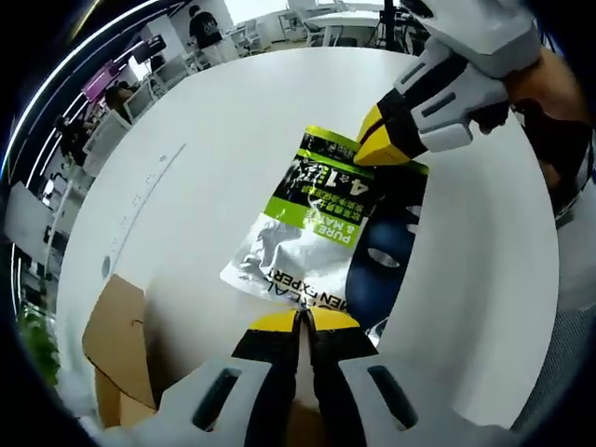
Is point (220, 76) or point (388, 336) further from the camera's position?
point (220, 76)

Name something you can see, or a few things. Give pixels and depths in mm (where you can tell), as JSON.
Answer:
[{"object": "sachet", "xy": [317, 223], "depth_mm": 150}, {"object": "brown cardboard shoe box", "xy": [116, 340]}, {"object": "counter", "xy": [233, 113], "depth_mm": 264}]

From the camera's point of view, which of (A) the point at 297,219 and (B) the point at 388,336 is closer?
(B) the point at 388,336

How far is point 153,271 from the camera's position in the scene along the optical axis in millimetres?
164

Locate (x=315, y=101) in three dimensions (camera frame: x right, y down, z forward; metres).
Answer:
(0.014, -0.161, 0.231)

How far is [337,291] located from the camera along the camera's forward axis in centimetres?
12.6

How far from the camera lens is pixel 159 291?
0.500ft

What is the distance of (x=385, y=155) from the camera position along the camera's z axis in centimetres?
12.8

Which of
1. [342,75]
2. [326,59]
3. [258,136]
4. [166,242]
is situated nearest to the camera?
[166,242]

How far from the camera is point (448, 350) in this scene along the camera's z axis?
88mm

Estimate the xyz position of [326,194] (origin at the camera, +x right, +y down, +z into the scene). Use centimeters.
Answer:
(1.8, -2.2, 15.9)

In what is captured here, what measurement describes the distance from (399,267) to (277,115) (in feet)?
0.752

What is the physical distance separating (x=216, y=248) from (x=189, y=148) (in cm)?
18.7

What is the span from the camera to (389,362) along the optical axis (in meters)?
0.051

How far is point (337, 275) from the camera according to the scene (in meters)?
0.131

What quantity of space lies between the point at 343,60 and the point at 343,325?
0.447 meters

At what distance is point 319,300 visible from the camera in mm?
126

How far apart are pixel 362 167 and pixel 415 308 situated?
12.2cm
